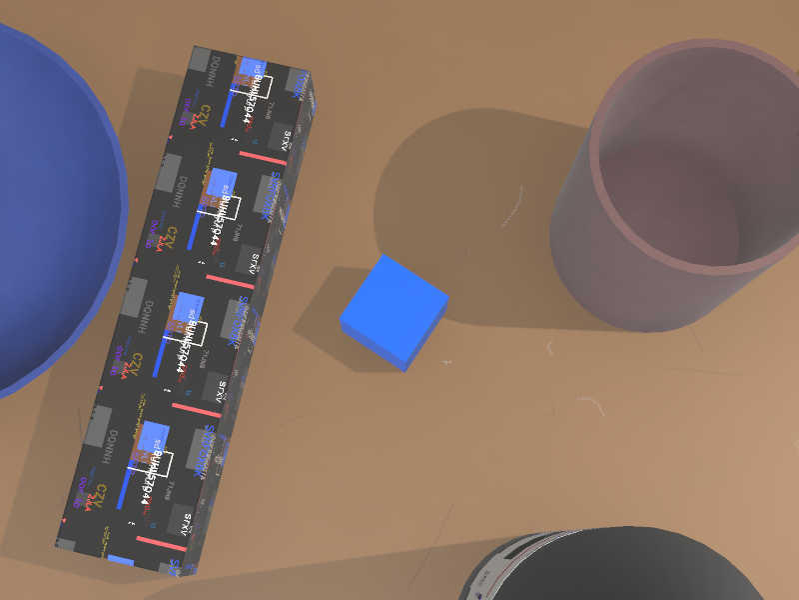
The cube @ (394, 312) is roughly 3.3 centimetres across.
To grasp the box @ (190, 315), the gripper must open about 5.4 centimetres.
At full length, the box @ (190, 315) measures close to 19.8 centimetres.
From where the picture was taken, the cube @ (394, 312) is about 49.2 centimetres away.
